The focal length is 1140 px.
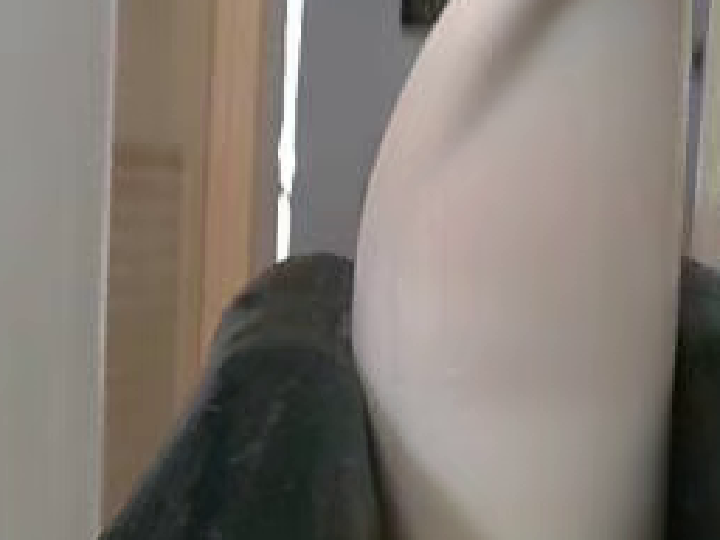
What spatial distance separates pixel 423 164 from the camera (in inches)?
2.61

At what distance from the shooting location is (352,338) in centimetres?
7.3

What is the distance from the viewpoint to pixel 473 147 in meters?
0.065

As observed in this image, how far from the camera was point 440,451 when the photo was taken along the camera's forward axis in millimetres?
70

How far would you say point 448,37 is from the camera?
6.6 cm

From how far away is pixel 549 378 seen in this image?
0.222 feet

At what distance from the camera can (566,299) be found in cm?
6.6

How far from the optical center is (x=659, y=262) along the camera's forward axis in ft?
0.226
